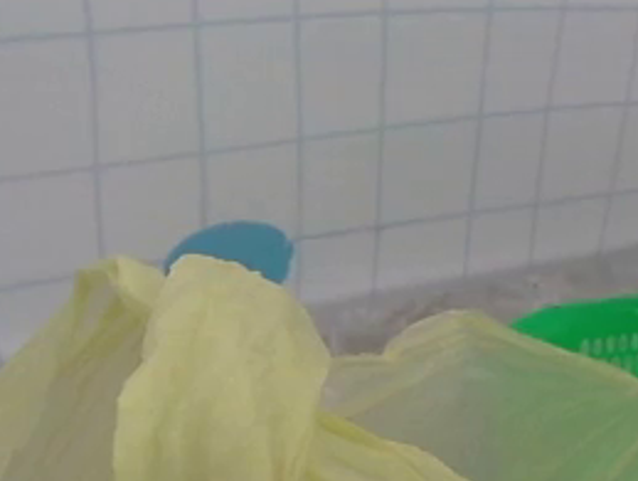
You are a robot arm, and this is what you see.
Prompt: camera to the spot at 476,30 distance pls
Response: approximately 0.688m

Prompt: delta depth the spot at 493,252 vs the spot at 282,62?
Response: approximately 0.120m

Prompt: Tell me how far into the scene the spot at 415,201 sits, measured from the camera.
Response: approximately 0.727m

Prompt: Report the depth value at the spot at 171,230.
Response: approximately 0.671m

